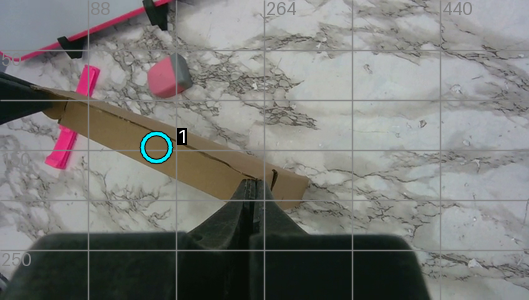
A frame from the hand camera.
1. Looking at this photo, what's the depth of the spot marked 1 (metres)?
approx. 0.190m
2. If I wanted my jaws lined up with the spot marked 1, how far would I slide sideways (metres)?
0.072m to the left
